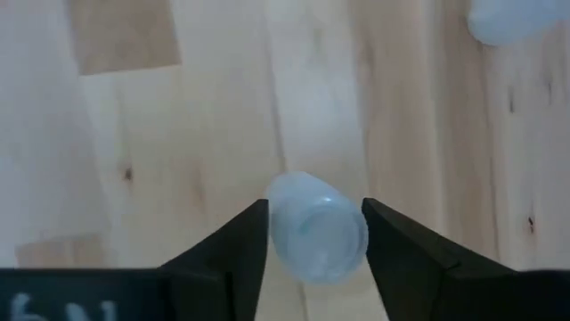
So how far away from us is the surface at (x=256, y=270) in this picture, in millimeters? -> 83 millimetres.
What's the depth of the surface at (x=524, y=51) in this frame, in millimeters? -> 167 millimetres.
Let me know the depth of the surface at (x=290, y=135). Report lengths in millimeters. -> 151 millimetres.
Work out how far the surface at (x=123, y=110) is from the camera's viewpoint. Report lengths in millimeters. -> 138 millimetres.
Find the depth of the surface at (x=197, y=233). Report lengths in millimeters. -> 148 millimetres.
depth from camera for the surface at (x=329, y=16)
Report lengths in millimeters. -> 149 millimetres.
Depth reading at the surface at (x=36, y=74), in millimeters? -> 131 millimetres.
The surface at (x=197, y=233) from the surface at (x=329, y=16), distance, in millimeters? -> 130 millimetres.
